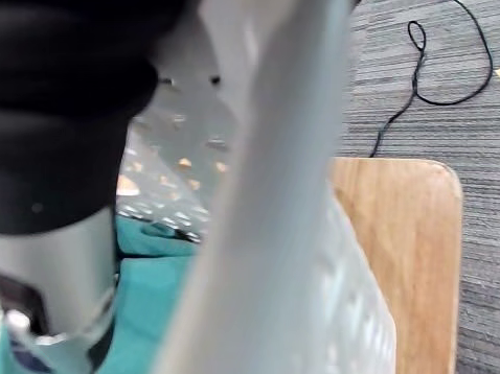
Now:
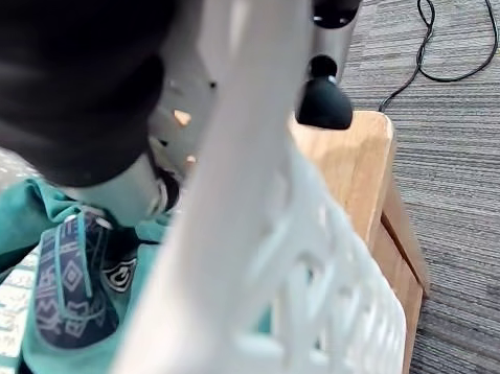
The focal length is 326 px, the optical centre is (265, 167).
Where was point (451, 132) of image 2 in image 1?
on the gripper
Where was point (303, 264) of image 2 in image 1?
moved
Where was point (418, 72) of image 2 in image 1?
on the gripper
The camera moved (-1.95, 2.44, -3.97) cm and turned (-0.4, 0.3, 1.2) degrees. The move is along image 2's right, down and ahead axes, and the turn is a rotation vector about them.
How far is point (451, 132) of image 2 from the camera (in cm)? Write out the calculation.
Same point in image 1: it moves with the camera, so can't triangulate
Depth: about 6.2 cm
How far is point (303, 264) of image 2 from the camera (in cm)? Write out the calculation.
Same point in image 1: it moved, so can't triangulate
Depth: about 5.8 cm
